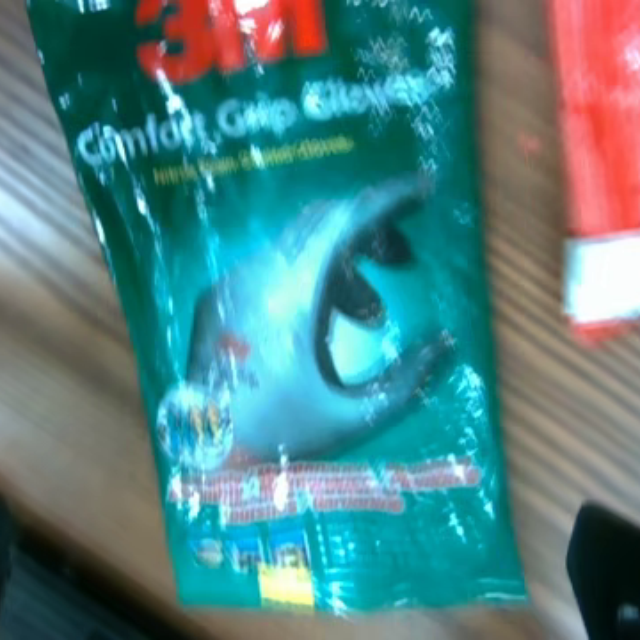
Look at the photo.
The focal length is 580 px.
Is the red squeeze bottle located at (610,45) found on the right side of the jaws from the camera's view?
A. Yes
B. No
A

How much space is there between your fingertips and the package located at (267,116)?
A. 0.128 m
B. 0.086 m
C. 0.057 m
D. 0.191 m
A

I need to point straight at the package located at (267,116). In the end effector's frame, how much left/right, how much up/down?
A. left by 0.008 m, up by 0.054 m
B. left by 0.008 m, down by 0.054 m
A

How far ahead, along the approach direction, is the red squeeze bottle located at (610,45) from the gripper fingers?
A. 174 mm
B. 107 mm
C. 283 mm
B

